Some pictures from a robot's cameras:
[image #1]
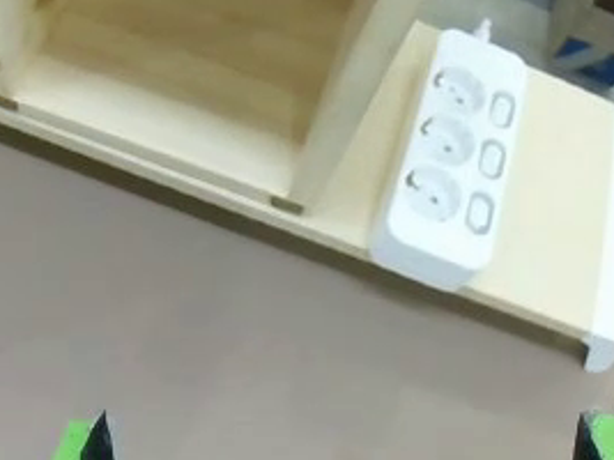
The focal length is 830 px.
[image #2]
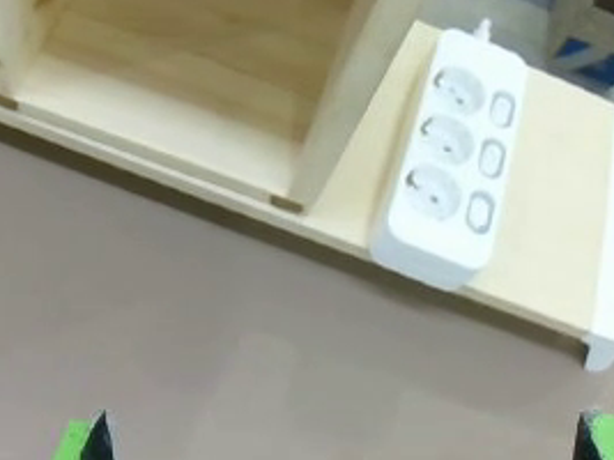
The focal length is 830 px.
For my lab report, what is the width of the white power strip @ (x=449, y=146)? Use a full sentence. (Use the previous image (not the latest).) In reality, the white power strip @ (x=449, y=146) is 2.7in wide.
